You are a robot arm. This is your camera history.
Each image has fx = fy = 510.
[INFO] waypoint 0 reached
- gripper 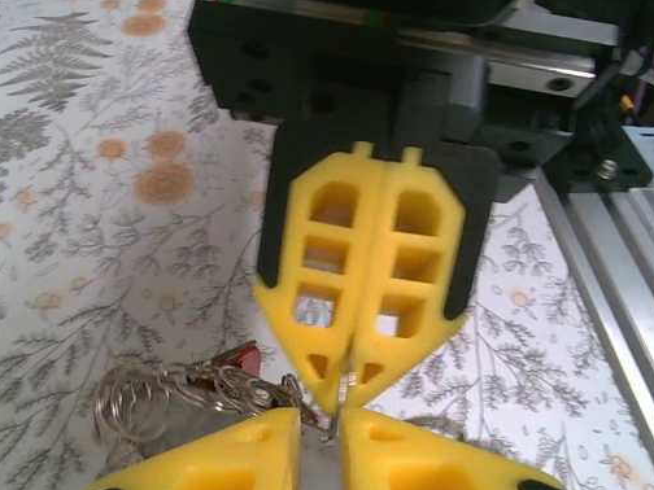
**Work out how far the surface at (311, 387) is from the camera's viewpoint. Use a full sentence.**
From the lens, the surface at (311, 387) is about 11.9cm away.

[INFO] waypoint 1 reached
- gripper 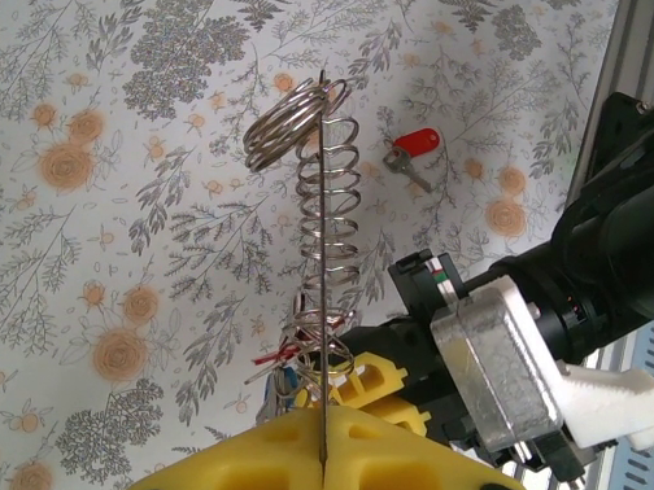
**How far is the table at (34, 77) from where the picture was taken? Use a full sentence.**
Along the camera's viewing axis, the table at (34, 77) is 45.6cm out.

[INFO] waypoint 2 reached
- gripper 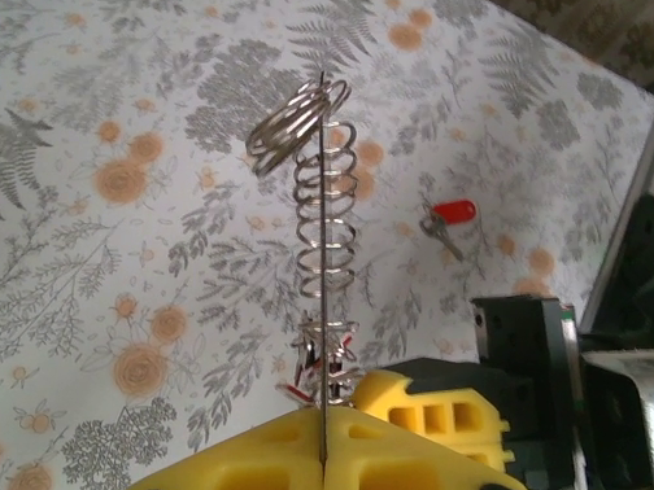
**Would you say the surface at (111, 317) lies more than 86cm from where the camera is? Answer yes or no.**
no

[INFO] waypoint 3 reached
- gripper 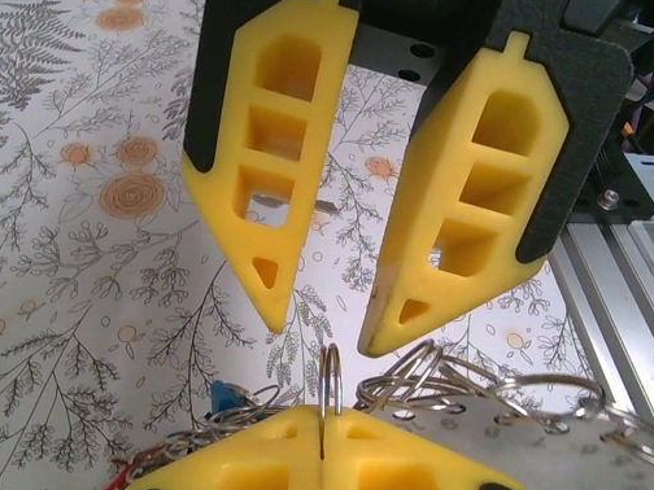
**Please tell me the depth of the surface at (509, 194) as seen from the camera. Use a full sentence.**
From where the picture was taken, the surface at (509, 194) is about 9.7cm away.

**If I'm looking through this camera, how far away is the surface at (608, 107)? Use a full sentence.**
The depth of the surface at (608, 107) is 9.0cm.

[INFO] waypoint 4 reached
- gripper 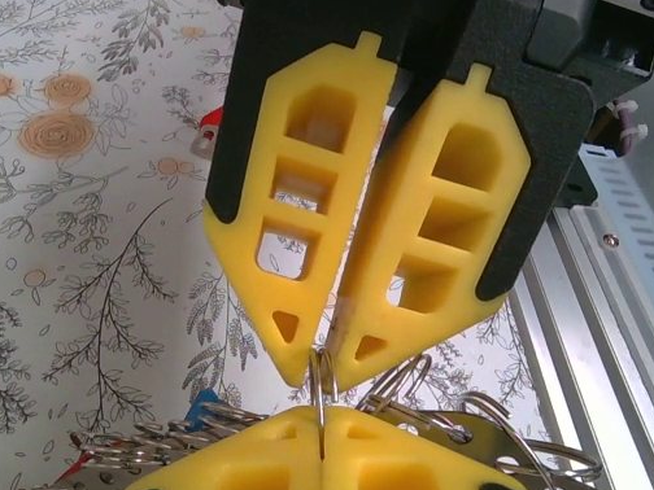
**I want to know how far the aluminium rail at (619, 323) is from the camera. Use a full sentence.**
From the lens, the aluminium rail at (619, 323) is about 28.7cm away.

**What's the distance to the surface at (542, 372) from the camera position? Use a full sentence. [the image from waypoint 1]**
The surface at (542, 372) appears at a camera distance of 14.5cm.

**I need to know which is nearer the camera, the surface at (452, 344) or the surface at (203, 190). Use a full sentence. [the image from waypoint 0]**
Of the surface at (452, 344) and the surface at (203, 190), the one in front from the camera's view is the surface at (452, 344).

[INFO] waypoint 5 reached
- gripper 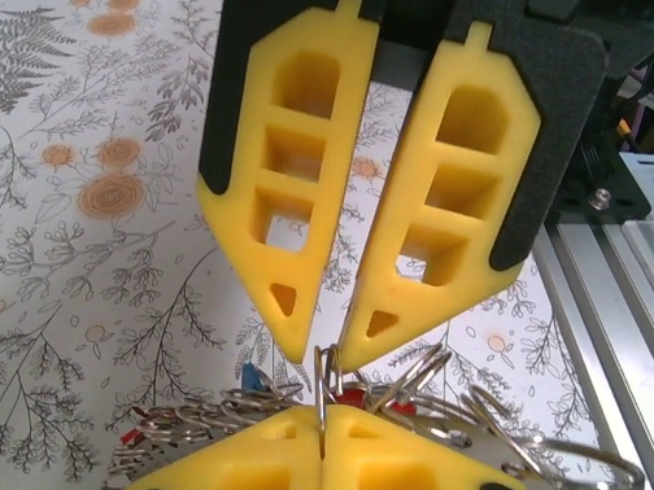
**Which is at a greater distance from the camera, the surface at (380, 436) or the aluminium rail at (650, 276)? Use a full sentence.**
Between the surface at (380, 436) and the aluminium rail at (650, 276), the one lying at greater depth is the aluminium rail at (650, 276).

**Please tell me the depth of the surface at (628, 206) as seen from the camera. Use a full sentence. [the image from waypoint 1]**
The image puts the surface at (628, 206) at a depth of 20.1cm.

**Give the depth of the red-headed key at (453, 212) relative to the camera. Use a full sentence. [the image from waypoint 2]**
The depth of the red-headed key at (453, 212) is 50.4cm.

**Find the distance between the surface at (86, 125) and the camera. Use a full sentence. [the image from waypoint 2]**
The depth of the surface at (86, 125) is 47.3cm.

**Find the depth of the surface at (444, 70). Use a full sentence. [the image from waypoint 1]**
The camera sees the surface at (444, 70) at a depth of 52.6cm.

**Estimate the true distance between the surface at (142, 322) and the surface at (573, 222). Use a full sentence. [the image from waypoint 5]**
The surface at (142, 322) and the surface at (573, 222) are 26.5cm apart.

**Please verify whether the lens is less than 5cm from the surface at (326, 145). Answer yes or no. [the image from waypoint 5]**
no

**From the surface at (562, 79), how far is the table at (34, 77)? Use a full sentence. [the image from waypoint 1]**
A straight line from the surface at (562, 79) to the table at (34, 77) would be 53.1cm long.

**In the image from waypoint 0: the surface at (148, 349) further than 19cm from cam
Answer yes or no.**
yes

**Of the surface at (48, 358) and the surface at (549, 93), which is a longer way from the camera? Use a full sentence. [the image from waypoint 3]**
Between the surface at (48, 358) and the surface at (549, 93), the object deeper in the scene is the surface at (48, 358).

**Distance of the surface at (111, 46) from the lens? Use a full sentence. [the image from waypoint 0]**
The image puts the surface at (111, 46) at a depth of 44.6cm.

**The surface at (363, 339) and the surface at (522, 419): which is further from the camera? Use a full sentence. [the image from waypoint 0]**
Seen from the camera, of the surface at (363, 339) and the surface at (522, 419) the further one is the surface at (522, 419).

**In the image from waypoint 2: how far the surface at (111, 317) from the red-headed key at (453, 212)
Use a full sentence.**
Between the surface at (111, 317) and the red-headed key at (453, 212), the distance is 32.9cm.

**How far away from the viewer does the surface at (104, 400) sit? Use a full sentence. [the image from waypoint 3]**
The depth at the surface at (104, 400) is 23.0cm.

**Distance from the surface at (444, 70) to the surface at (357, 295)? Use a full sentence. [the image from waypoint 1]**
A straight line from the surface at (357, 295) to the surface at (444, 70) would be 26.0cm long.

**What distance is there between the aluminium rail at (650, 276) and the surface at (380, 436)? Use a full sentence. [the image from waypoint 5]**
A straight line from the aluminium rail at (650, 276) to the surface at (380, 436) would be 28.6cm long.

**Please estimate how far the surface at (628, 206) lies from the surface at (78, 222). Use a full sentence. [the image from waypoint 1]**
Between the surface at (628, 206) and the surface at (78, 222), the distance is 39.5cm.

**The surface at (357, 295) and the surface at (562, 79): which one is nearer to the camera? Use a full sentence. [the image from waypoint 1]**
Between the surface at (357, 295) and the surface at (562, 79), the lens is nearest to the surface at (357, 295).

